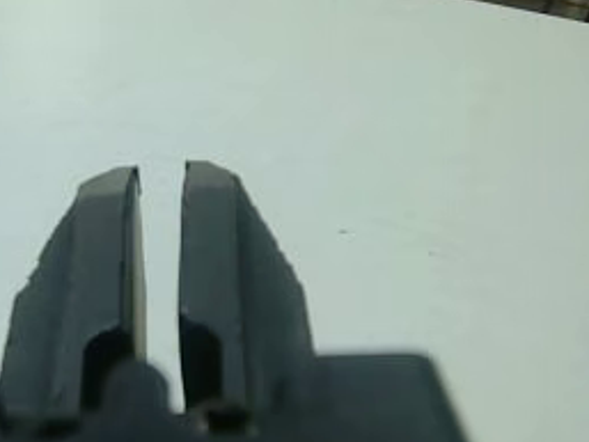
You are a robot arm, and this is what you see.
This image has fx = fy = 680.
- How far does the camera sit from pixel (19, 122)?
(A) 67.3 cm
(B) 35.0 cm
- (B)
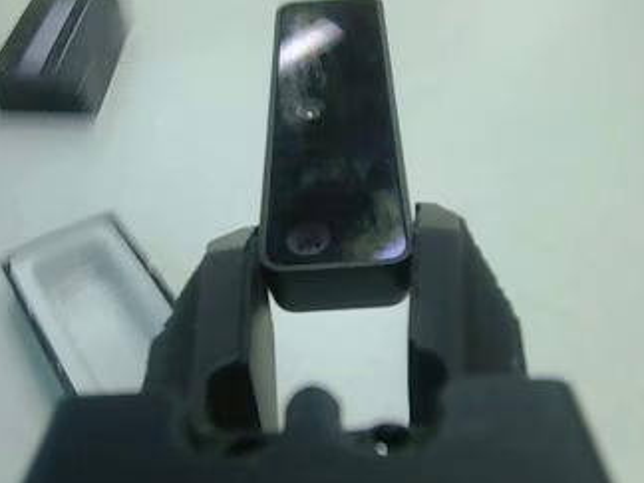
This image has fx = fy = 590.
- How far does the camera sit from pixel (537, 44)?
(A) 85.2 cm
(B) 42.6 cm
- (B)
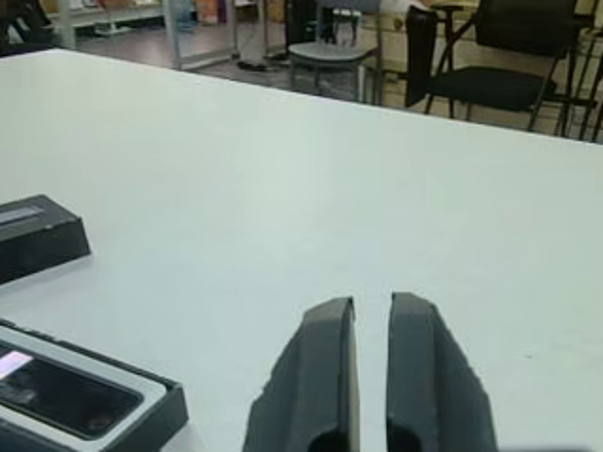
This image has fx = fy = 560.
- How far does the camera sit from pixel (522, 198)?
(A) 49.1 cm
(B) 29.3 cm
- (A)
